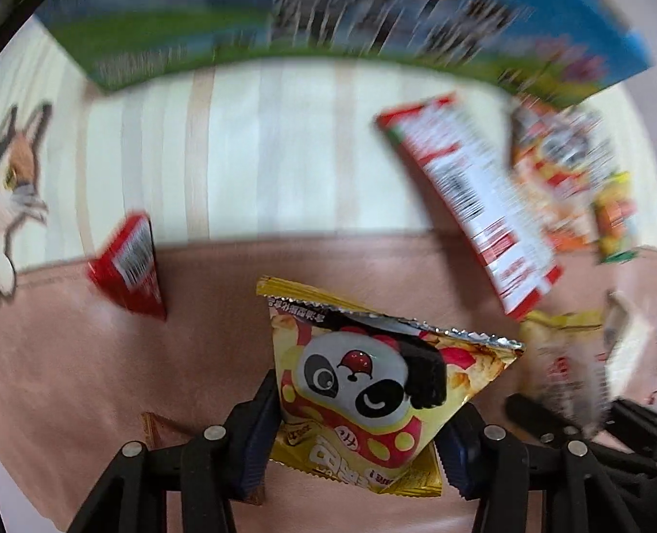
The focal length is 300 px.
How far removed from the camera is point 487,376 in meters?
0.072

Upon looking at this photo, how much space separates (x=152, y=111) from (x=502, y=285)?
0.213 metres

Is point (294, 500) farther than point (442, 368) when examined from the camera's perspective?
Yes

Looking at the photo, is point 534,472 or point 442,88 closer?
point 534,472

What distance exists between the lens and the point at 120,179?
0.125m

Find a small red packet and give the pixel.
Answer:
(130, 268)

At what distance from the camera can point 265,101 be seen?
0.129 m

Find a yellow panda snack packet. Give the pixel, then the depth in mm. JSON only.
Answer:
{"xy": [374, 384], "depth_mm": 80}

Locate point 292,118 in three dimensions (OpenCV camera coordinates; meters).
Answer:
(-0.018, -0.072, 0.132)

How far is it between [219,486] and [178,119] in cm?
15.7

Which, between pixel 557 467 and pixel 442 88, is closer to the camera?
pixel 557 467

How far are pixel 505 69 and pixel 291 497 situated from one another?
0.296m

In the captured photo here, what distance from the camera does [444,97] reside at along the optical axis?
0.452ft

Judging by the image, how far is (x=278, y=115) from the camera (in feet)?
0.432

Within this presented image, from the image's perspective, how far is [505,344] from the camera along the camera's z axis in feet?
0.238

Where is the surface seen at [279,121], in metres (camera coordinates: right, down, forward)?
(-0.025, -0.071, 0.132)

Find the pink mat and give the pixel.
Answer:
(108,403)

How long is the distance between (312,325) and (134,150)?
0.131 m

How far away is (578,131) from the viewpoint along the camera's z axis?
149 millimetres

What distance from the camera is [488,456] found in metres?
0.063
